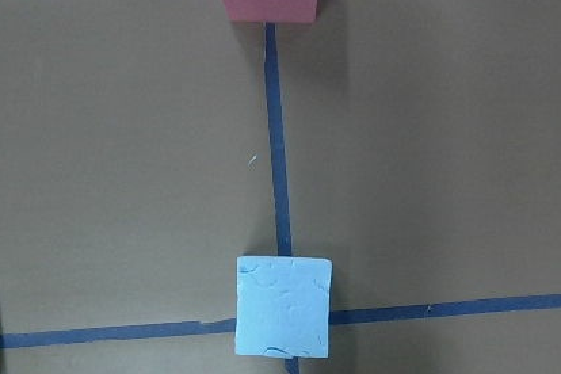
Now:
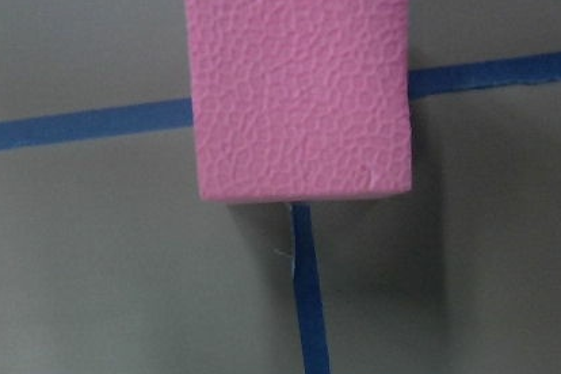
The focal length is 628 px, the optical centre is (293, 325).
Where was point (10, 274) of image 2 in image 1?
[104, 56]
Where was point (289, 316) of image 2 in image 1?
[260, 90]
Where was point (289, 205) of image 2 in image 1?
[262, 25]
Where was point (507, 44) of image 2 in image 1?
out of view
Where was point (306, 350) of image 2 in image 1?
[269, 111]
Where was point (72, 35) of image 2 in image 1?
out of view
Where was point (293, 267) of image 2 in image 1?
[263, 62]
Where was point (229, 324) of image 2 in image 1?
[226, 93]
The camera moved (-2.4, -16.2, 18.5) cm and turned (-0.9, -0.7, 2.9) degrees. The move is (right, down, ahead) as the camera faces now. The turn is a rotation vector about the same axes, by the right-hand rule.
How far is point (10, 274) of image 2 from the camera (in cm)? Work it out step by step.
In image 1: (104, 56)
Lens distortion: small
With the camera's turn undone = (104, 56) rotated by (0.9, 0.7, -2.9) degrees = (97, 55)
Disparity in y = 55 − 274 = -219 px
Pixels from centre = 55 − 325 = -270 px
Depth = (focal length × move down − pixels from centre × move ahead) / disparity = (628 × (-16.2) − (-270) × 18.5) / (-219) = (-10173.6 − (-4995)) / (-219) = -5178.6 / (-219) = 23.6 cm
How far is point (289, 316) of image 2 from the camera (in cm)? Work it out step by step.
In image 1: (260, 90)
Lens distortion: small
With the camera's turn undone = (260, 90) rotated by (0.9, 0.7, -2.9) degrees = (255, 81)
Disparity in y = 81 − 316 = -235 px
Pixels from centre = 81 − 325 = -244 px
Depth = (focal length × move down − pixels from centre × move ahead) / disparity = (628 × (-16.2) − (-244) × 18.5) / (-235) = (-10173.6 − (-4514)) / (-235) = -5659.6 / (-235) = 24.1 cm
